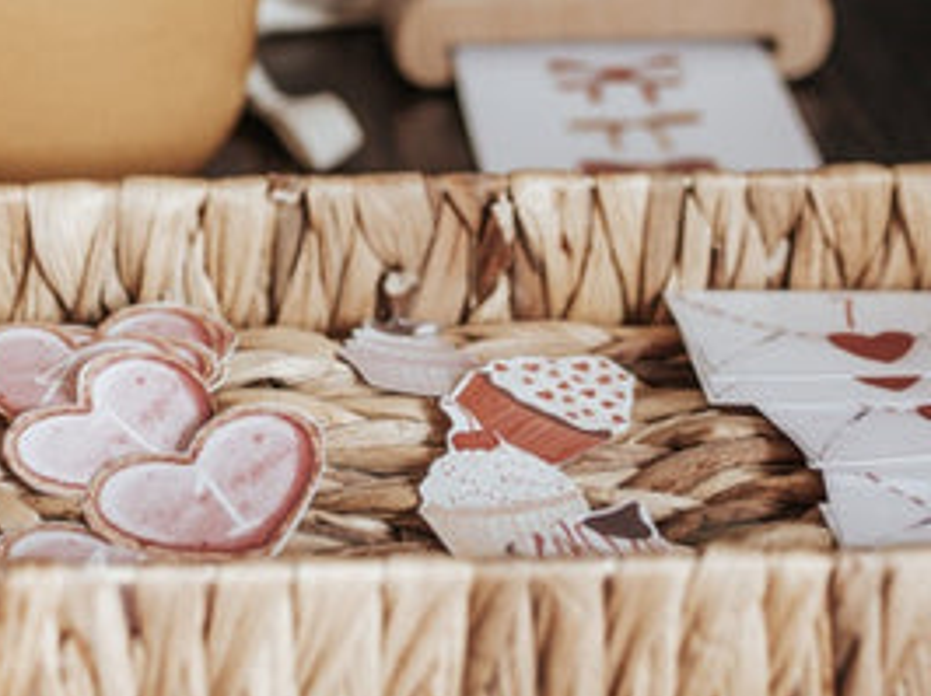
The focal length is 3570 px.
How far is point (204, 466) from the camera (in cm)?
64.7
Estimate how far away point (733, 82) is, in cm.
81.6
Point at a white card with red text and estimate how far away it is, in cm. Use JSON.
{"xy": [628, 106], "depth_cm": 80.2}
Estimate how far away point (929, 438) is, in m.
0.649
